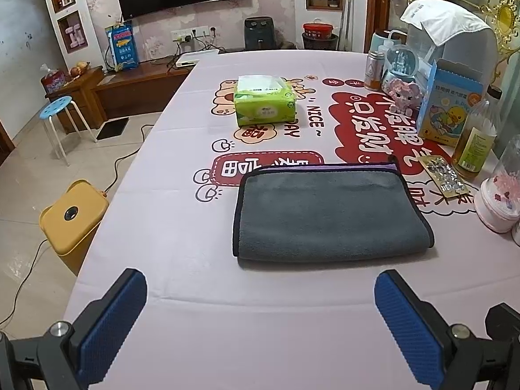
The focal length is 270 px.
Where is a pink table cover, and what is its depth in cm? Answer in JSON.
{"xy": [259, 337], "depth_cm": 30.4}
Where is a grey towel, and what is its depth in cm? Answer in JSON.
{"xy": [330, 211], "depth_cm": 41.2}
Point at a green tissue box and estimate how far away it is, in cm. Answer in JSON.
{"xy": [265, 100], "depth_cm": 56.2}
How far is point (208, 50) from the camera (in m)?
2.07
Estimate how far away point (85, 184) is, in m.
0.97
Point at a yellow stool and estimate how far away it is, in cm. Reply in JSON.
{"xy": [70, 220], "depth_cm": 85.3}
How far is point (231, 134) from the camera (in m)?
0.59
